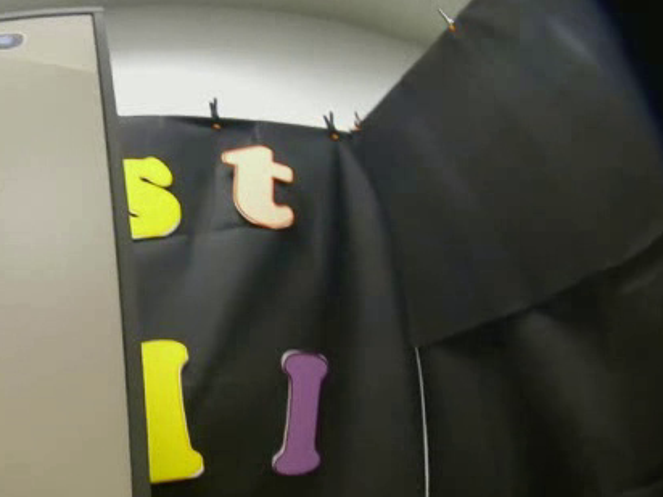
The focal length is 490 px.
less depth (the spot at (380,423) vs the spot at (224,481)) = spot at (224,481)
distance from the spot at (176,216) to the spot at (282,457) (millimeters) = 624
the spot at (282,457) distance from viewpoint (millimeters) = 920
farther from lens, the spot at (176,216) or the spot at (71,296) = spot at (176,216)
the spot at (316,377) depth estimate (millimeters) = 1031
